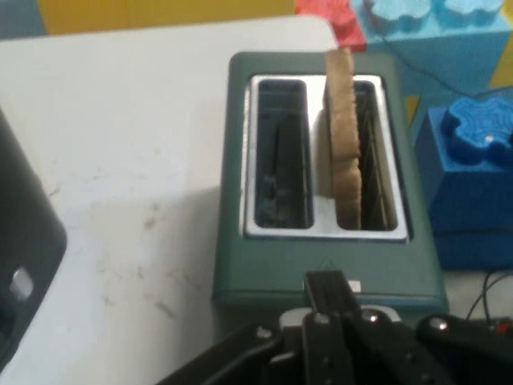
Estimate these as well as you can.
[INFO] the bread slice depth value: 304 mm
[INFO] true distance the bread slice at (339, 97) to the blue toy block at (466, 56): 953 mm
